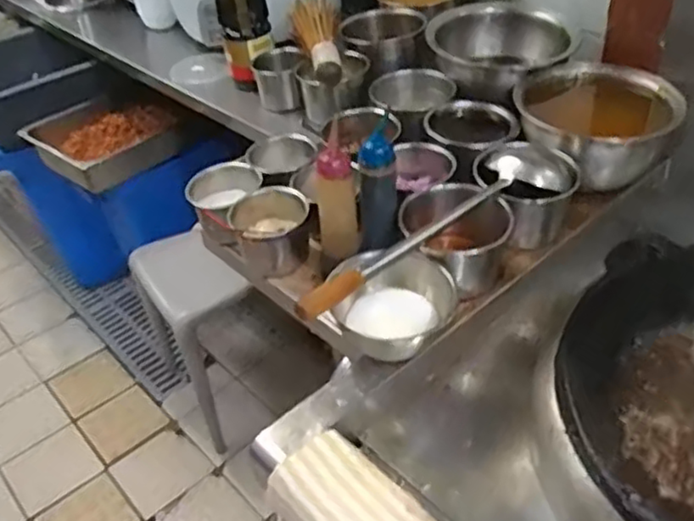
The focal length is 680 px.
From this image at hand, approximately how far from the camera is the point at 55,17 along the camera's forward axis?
216.1 cm

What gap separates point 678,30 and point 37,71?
5.602 ft

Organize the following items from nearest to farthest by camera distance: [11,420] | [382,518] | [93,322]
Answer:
[382,518] → [11,420] → [93,322]

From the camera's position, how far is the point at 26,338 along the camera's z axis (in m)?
2.277

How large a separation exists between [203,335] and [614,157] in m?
1.388

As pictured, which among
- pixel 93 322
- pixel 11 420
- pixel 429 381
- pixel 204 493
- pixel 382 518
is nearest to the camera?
pixel 382 518

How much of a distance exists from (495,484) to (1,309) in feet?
6.941

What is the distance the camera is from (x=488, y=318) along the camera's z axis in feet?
3.369

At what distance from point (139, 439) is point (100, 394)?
24.4 centimetres

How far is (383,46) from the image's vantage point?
1.410m

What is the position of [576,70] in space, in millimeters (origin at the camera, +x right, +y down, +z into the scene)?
(410, -341, 1196)

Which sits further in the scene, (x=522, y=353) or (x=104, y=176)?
(x=104, y=176)

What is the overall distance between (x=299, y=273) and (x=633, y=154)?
0.586 m

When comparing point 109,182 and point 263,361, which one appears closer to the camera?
point 109,182

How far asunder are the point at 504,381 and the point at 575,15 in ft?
2.674

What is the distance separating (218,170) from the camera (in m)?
1.110

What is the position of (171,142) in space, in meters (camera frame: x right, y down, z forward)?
(-0.473, -0.317, 1.834)

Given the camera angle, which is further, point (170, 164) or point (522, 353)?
point (170, 164)

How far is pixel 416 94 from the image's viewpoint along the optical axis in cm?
131.0

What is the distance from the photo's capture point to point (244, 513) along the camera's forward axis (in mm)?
1677

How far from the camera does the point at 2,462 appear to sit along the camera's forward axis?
6.140ft

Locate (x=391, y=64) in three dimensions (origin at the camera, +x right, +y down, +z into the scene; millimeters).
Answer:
(93, -409, 1409)

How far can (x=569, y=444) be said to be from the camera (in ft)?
2.472
